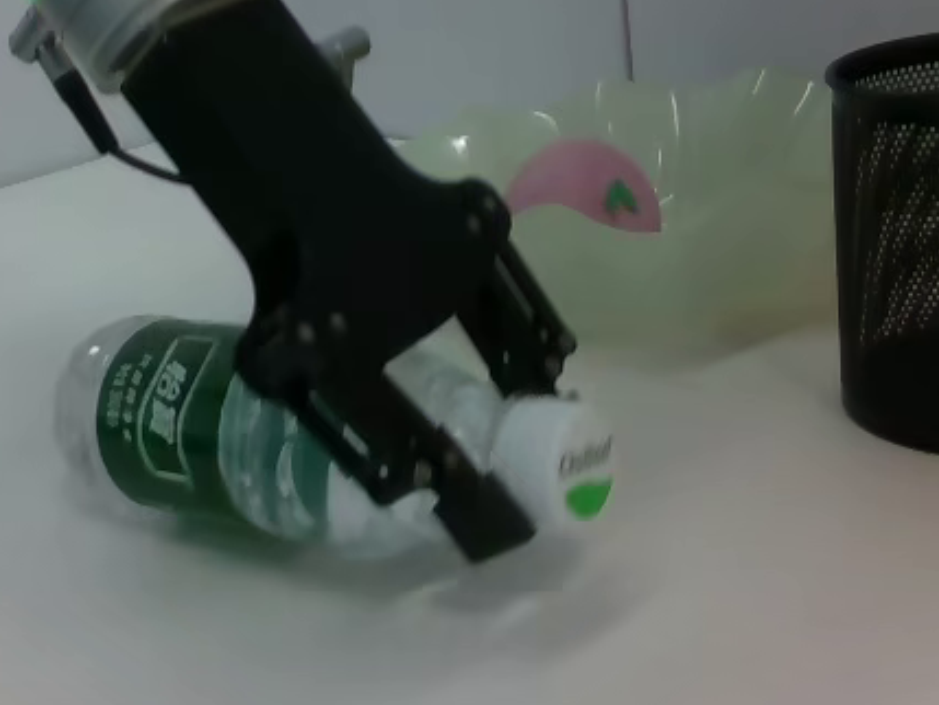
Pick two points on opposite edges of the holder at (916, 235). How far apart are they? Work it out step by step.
Actual span ~ 12.3 cm
Edges: (903, 38), (903, 445)
Span in the image = 445 - 38 = 407 px
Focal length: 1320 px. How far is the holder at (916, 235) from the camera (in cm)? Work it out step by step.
Depth = focal length * actual span / span in the image = 1320 * 12.3 / 407 = 39.9 cm
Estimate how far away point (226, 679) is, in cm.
33.3
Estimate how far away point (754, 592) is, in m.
0.33
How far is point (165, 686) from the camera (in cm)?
33.5
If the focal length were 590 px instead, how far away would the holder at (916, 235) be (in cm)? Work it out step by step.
Depth = focal length * actual span / span in the image = 590 * 12.3 / 407 = 17.8 cm
